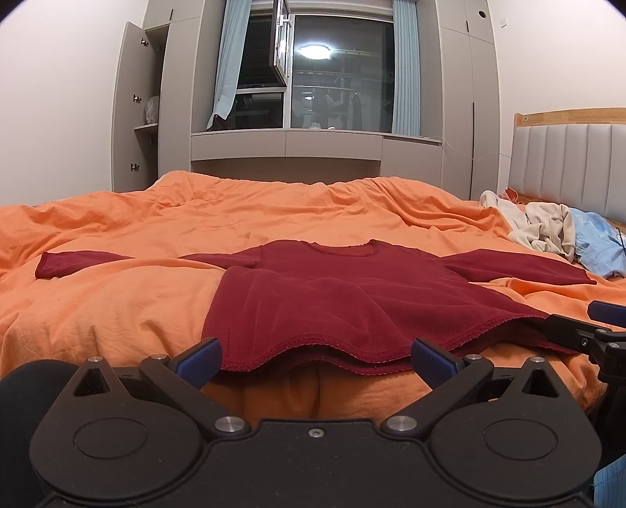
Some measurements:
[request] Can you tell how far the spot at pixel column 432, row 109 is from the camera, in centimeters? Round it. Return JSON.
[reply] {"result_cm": 199}
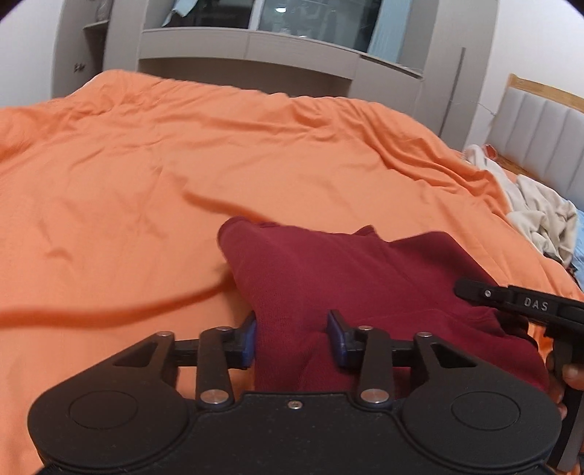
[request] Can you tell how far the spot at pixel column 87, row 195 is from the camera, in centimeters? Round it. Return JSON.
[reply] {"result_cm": 30}
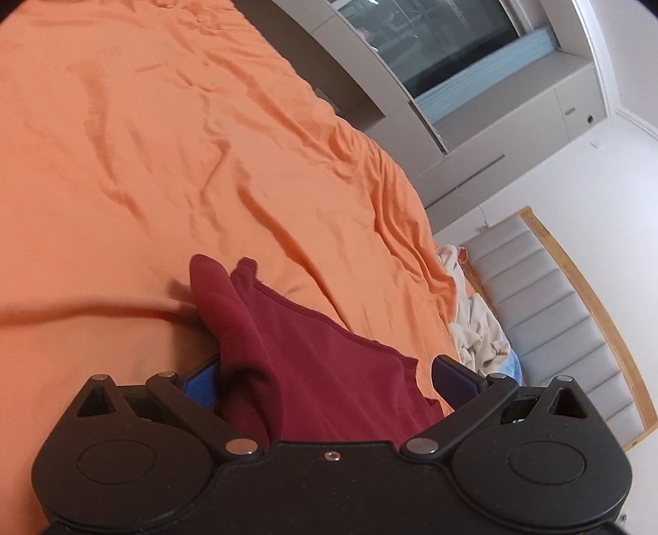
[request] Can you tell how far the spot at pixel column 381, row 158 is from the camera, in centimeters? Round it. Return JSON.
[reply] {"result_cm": 94}
